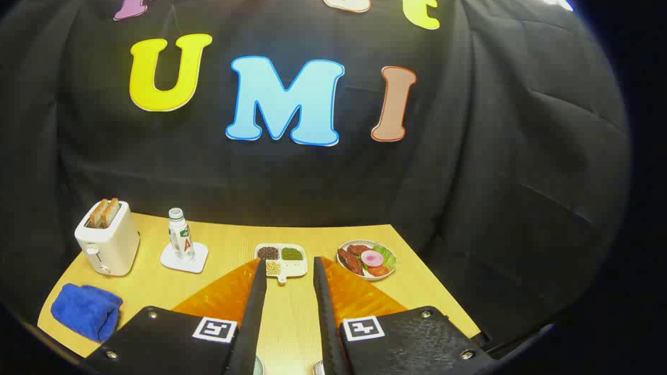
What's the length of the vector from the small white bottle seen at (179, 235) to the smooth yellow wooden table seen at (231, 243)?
21.0 centimetres

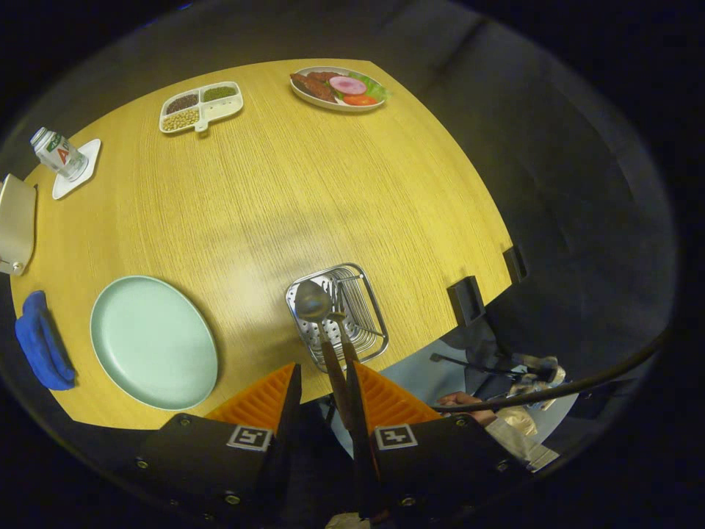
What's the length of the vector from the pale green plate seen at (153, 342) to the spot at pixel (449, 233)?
49.3 centimetres

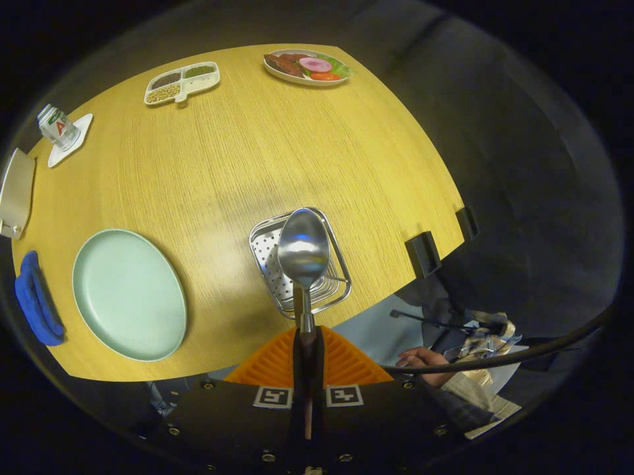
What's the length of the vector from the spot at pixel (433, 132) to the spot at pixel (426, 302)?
125.2 centimetres

